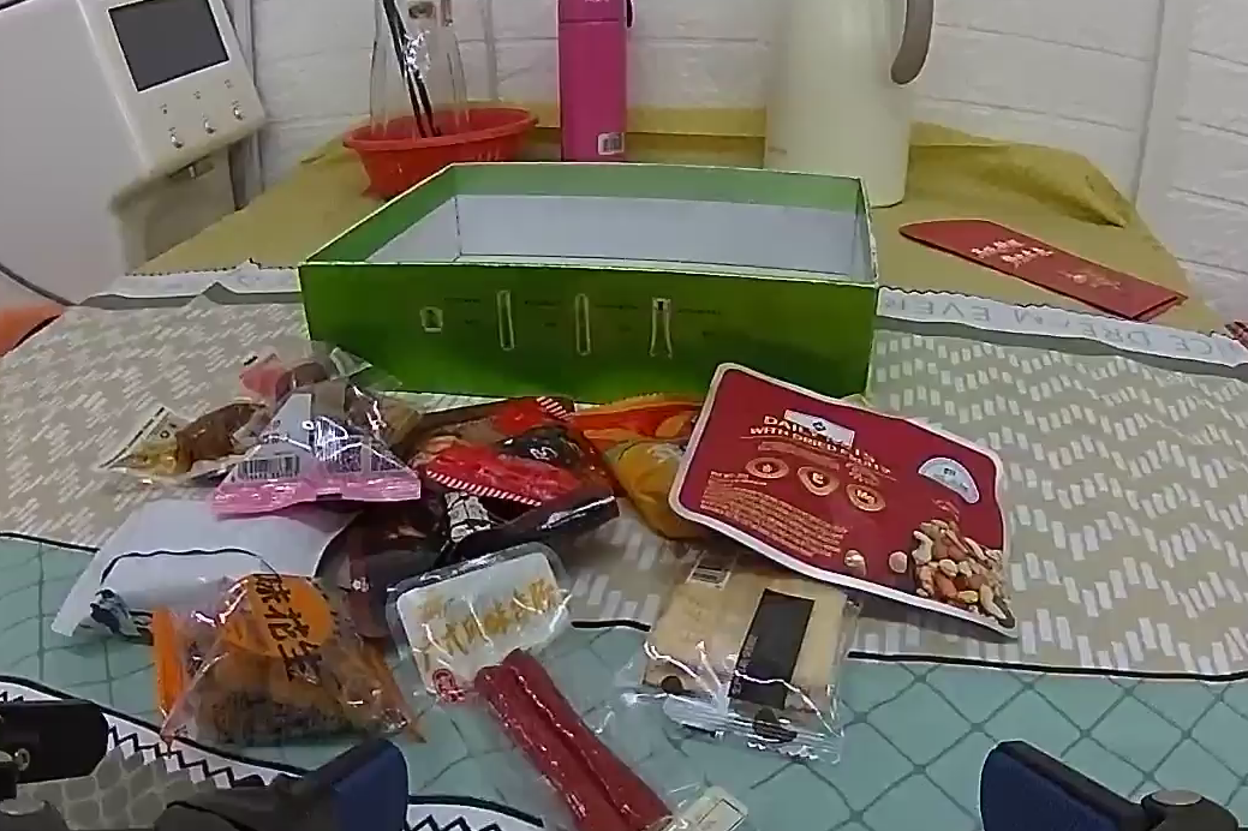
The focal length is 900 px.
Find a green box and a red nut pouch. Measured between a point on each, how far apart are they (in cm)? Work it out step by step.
Green box: at (586, 312), depth ~ 39.0 cm
Red nut pouch: at (841, 494), depth ~ 30.6 cm
Offset in the image plane ~ 13.0 cm
Depth offset = 39.0 - 30.6 = 8.4 cm
Distance = sqrt(offset in the image plane**2 + depth offset**2) = sqrt(13.0**2 + 8.4**2) = 15.5 cm
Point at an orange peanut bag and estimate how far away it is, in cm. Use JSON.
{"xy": [280, 662], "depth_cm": 23.0}
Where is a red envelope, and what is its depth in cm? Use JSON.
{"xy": [1044, 264], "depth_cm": 61.7}
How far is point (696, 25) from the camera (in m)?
0.771
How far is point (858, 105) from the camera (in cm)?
68.7
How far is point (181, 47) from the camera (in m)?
0.703
